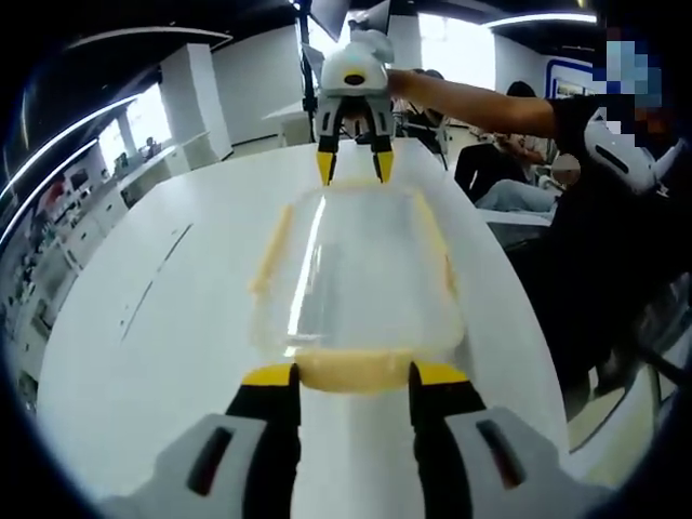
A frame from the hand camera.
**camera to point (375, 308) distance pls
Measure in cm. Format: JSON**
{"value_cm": 21.4}

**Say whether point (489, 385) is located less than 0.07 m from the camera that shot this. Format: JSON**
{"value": false}

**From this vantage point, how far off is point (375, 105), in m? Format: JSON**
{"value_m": 0.243}

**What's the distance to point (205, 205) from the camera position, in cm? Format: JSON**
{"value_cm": 46.3}

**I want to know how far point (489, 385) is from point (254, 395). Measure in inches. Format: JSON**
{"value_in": 7.5}

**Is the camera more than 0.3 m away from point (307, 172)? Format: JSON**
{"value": true}

